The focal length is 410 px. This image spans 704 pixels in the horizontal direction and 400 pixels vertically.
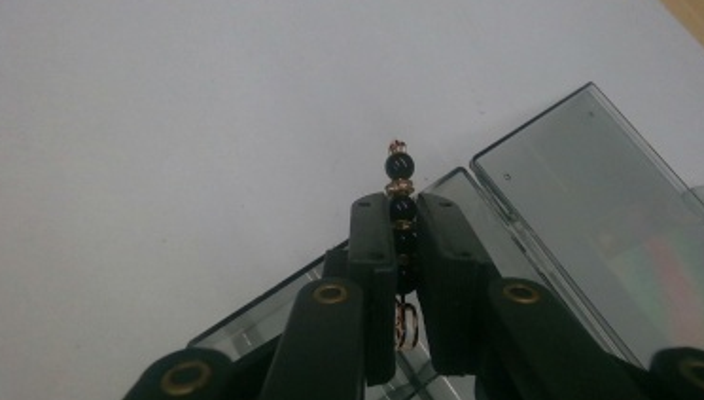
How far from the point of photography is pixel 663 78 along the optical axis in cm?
25.0

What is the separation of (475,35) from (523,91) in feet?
0.146

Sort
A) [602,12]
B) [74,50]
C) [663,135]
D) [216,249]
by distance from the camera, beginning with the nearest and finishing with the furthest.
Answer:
[216,249] → [74,50] → [663,135] → [602,12]

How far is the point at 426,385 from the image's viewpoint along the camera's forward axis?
179 mm

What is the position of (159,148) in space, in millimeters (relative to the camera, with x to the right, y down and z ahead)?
(-93, -25, 200)

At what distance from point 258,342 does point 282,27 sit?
16.5 cm

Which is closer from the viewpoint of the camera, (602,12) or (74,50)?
(74,50)

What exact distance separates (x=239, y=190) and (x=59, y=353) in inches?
3.88

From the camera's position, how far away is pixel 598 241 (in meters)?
0.213

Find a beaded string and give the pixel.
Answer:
[402, 188]

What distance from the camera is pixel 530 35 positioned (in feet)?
0.815

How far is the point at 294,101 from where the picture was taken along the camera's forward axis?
21.6 centimetres

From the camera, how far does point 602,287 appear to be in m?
0.205

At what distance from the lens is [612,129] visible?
0.233 metres

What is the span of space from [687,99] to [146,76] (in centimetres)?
31.3

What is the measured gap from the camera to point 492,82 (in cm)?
23.5

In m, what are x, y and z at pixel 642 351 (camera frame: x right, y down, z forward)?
(0.141, 0.074, 0.197)

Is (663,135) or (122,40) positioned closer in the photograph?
(122,40)
